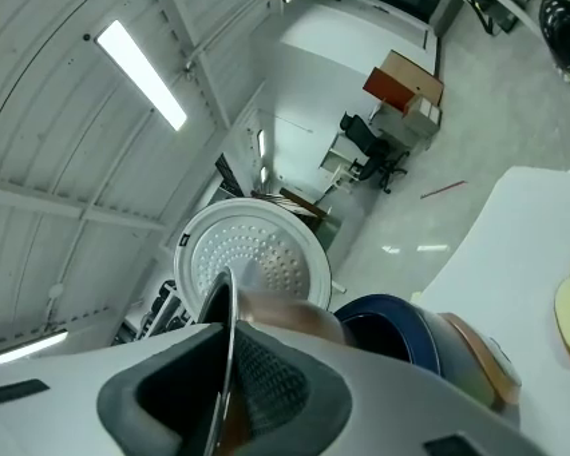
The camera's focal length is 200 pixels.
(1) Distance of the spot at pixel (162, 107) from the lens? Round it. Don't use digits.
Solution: One hundred thirty-four centimetres
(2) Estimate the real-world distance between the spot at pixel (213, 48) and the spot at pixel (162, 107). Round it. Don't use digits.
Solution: One hundred thirty-four centimetres
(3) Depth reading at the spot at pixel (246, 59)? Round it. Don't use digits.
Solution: Two hundred sixty-four centimetres
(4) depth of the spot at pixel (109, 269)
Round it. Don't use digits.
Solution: Two hundred twenty-two centimetres
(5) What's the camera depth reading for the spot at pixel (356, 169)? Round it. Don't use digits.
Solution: Three hundred twenty-eight centimetres
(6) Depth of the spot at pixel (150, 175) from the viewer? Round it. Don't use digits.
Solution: Two hundred twenty centimetres
